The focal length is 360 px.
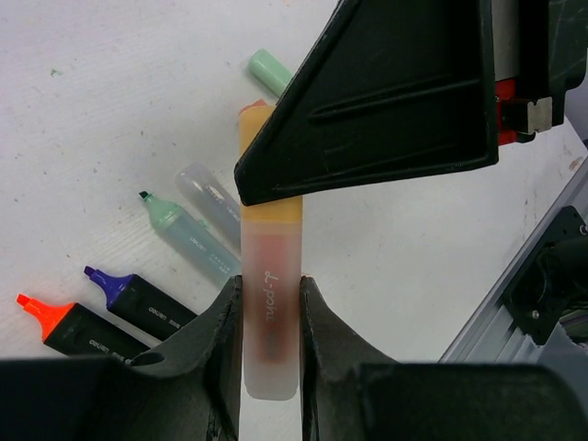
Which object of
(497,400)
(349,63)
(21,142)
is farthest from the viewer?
(21,142)

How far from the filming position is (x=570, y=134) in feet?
1.766

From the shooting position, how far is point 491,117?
0.312 ft

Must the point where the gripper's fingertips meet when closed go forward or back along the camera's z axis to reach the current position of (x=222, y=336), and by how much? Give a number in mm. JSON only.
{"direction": "back", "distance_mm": 62}

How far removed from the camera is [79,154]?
245 mm

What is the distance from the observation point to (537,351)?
389 millimetres

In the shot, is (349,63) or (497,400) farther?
(349,63)

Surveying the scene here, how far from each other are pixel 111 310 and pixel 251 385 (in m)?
0.125

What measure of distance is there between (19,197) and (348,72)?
230mm

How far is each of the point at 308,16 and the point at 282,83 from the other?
106 millimetres

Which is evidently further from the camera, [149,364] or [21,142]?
[21,142]

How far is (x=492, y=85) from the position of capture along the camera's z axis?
0.093m

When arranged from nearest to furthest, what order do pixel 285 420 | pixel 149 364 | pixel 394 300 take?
pixel 149 364 → pixel 285 420 → pixel 394 300

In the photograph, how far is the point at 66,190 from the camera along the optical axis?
23.7 cm

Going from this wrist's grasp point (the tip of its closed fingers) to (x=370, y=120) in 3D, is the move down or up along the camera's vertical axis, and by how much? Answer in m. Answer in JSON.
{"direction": "up", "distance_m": 0.055}

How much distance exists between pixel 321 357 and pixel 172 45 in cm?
30.3

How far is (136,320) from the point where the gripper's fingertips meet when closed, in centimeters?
12.8

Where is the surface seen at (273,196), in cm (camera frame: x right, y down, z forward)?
(-0.9, -0.9, 12.3)

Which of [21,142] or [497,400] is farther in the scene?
[21,142]

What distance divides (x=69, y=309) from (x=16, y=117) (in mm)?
134

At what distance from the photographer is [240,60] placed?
318 mm

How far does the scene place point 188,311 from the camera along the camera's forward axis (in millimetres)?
245

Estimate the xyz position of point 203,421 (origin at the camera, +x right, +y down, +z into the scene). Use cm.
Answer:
(-1.7, 3.5, 6.3)

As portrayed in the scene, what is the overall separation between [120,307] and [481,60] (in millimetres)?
226

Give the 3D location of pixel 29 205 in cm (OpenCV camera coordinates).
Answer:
(-17.3, -1.1, 22.6)

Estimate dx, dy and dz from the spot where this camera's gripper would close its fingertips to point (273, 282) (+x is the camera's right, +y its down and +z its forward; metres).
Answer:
(-0.002, -0.002, -0.014)

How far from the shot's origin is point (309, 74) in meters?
0.106
